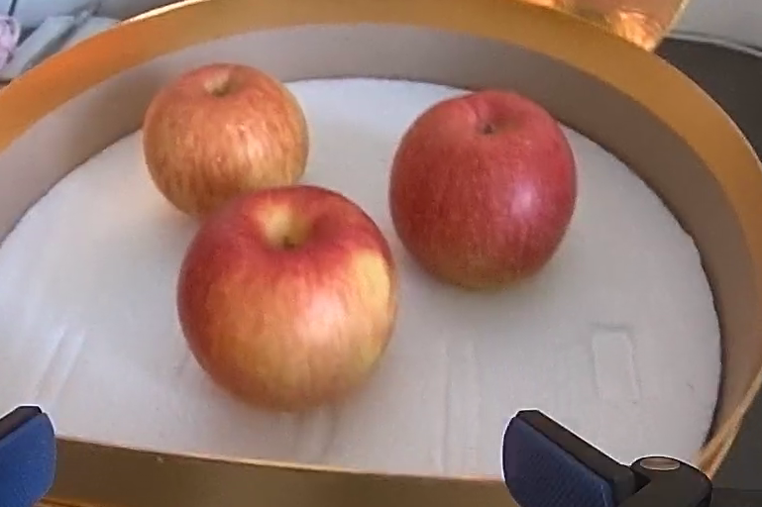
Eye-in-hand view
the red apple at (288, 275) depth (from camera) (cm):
23.7
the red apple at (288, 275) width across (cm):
7.5
